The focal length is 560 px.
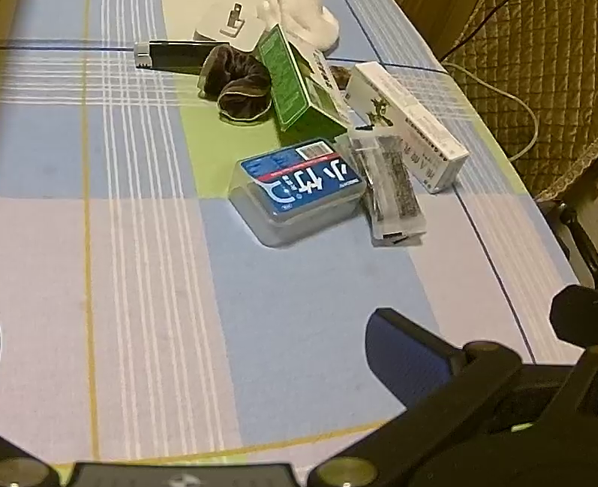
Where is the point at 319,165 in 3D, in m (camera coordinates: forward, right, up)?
(0.388, 0.014, 0.054)

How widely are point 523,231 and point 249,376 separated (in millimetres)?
286

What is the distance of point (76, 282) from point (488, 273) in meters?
0.30

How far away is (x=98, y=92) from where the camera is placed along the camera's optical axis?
0.41 metres

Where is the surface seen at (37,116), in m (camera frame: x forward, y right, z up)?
(0.377, -0.193, 0.093)

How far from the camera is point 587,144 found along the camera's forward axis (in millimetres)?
838

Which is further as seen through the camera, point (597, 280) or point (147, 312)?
point (597, 280)

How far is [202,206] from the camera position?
37.6cm

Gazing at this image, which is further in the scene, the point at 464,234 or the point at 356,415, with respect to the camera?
the point at 464,234

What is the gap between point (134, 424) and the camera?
27.3 centimetres

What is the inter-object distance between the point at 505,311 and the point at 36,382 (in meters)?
0.32

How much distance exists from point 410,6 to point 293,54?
0.77m

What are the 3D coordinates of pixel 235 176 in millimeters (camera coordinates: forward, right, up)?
(378, -43, 46)

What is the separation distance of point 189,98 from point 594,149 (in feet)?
2.30

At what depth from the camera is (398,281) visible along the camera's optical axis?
0.39 m

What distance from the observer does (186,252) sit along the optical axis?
1.144 feet

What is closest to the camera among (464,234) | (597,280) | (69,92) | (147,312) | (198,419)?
(198,419)

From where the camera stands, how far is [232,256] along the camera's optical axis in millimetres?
358

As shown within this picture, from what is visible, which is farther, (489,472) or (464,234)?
(464,234)

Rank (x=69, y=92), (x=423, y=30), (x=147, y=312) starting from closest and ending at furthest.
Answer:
(x=147, y=312) → (x=69, y=92) → (x=423, y=30)

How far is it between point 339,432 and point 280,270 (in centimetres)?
11.2

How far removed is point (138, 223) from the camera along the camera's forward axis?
34.9 centimetres

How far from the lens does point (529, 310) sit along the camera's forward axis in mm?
412
